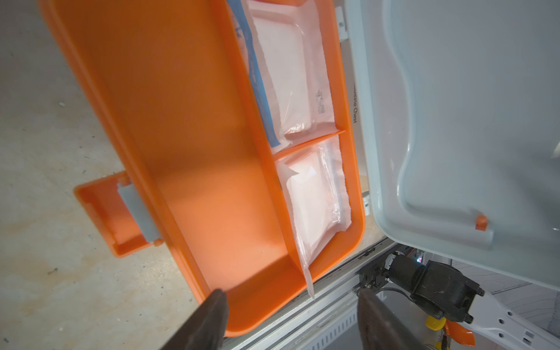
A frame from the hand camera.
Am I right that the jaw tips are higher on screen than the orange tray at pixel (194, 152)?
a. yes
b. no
b.
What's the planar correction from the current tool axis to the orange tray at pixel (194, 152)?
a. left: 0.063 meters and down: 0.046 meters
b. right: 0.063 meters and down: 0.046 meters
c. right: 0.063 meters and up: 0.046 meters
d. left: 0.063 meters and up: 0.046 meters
d.
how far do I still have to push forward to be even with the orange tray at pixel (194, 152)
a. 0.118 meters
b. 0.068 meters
b.
